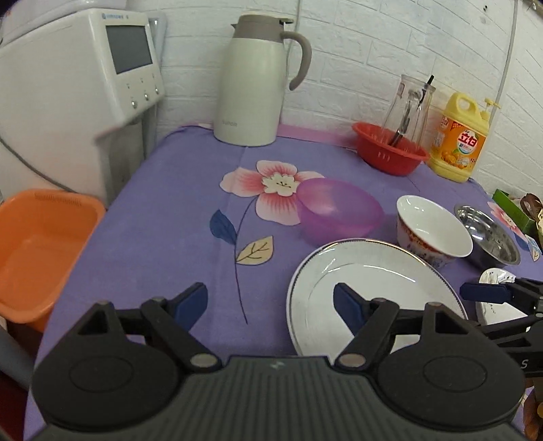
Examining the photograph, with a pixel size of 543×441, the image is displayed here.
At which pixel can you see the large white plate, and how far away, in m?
(370, 282), 0.223 m

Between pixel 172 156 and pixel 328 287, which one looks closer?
pixel 328 287

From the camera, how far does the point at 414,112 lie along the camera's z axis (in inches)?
16.45

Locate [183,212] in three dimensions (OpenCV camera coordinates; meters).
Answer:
(-0.109, -0.014, 0.271)

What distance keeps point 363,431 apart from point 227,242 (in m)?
0.225

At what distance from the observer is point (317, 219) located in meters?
0.237

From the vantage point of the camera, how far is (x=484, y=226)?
0.317 m

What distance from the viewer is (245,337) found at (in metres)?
0.174

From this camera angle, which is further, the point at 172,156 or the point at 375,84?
the point at 375,84

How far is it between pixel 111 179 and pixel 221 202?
0.937 feet

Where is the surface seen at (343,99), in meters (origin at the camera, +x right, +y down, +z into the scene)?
(0.151, -0.297, 0.532)

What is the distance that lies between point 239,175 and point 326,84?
0.336m

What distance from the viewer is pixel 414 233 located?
0.233m

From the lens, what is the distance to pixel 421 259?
0.244 m

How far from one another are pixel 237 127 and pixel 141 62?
0.237 meters

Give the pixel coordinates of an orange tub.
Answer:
[37, 251]

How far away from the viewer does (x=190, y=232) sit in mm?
249

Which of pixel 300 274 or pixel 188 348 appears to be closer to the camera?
pixel 188 348

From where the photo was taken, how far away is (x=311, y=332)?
17.6cm
